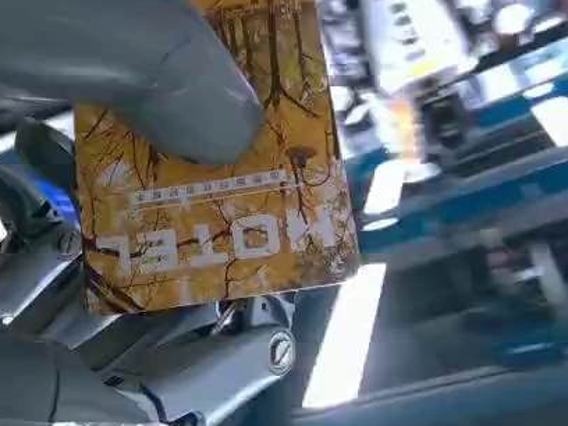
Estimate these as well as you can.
**What is the depth value of pixel x=384, y=43? [m]**
1.86

**Camera distance of pixel x=421, y=107? [m]**
2.03

**distance camera pixel x=357, y=87
[m]**
1.97

**Not the pixel distance, the real one: how far is pixel x=557, y=322 from pixel x=506, y=334? [m]**
0.17

